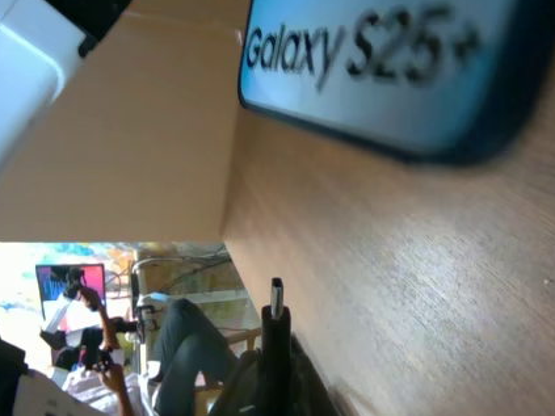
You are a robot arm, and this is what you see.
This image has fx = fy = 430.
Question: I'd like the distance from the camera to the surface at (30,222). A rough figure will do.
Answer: about 0.73 m

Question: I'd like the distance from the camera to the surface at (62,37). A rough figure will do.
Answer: about 0.16 m

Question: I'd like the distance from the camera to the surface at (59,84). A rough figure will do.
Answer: about 0.17 m

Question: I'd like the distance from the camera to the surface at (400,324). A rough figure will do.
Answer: about 0.36 m

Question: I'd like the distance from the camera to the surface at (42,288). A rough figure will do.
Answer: about 2.18 m

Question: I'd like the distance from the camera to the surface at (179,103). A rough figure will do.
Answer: about 0.72 m

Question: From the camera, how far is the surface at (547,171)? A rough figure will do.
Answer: about 0.24 m

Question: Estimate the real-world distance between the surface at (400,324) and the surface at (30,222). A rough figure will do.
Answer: about 0.65 m

